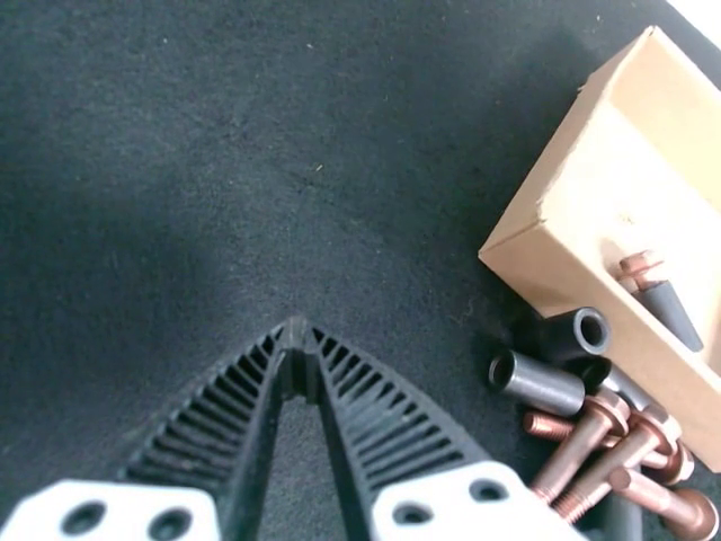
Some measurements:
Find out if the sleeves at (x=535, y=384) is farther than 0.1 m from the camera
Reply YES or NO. YES
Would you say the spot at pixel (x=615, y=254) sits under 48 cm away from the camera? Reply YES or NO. YES
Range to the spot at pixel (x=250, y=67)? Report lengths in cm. 21.9 cm
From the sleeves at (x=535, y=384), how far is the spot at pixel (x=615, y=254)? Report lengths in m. 0.107 m
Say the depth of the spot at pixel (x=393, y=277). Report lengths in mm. 201 mm
